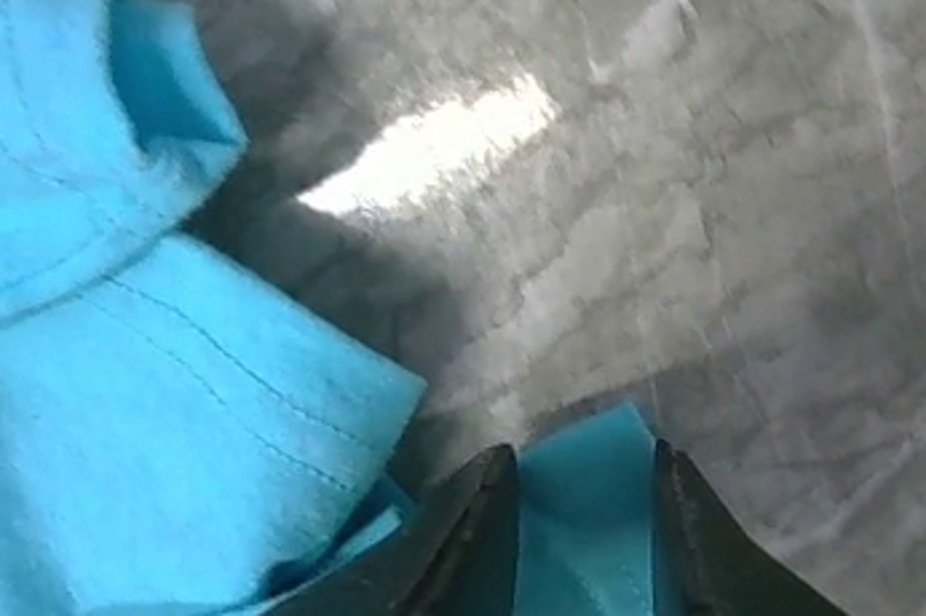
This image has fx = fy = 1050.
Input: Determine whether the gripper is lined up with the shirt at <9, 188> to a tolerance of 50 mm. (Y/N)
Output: N
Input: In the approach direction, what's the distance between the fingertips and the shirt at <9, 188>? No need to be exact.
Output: About 19 mm
